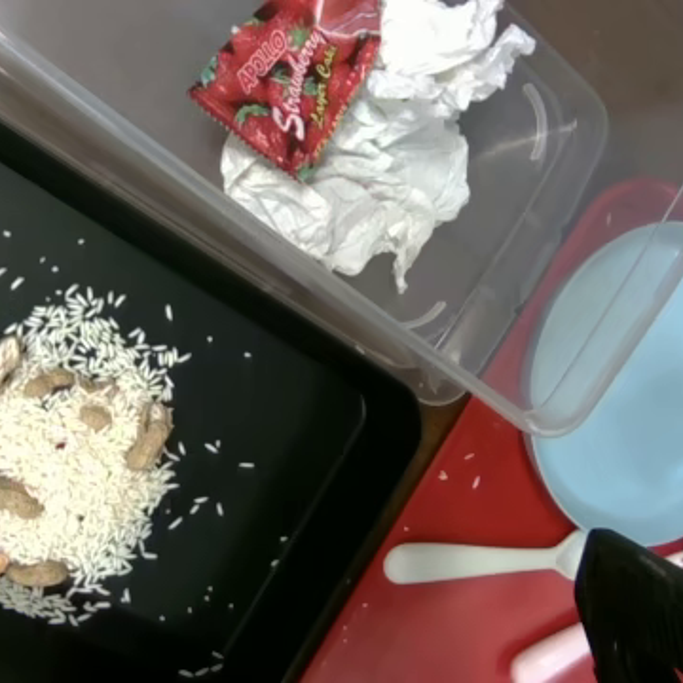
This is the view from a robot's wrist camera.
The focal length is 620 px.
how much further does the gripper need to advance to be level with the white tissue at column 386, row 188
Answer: Close to 21.5 cm.
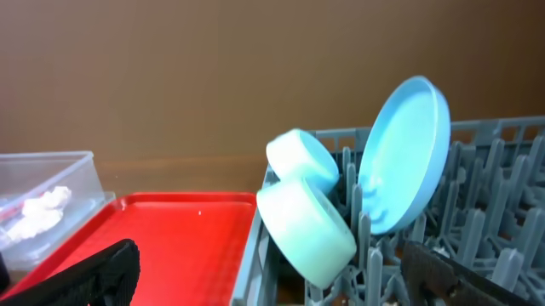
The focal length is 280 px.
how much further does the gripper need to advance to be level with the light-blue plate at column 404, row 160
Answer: Close to 24.4 cm.
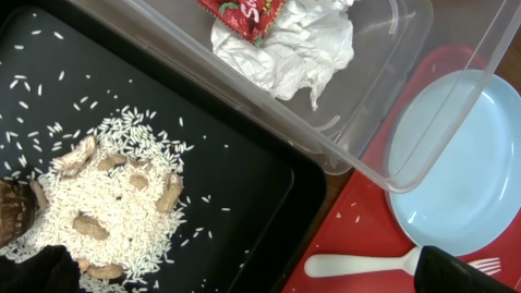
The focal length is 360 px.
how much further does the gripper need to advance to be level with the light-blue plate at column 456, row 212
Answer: Close to 22.8 cm.
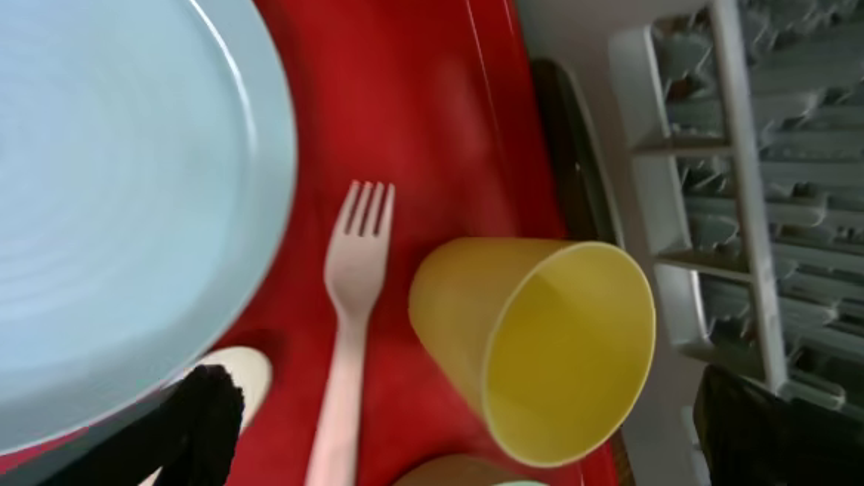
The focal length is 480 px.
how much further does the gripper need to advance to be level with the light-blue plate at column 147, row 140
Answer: Close to 8.5 cm.
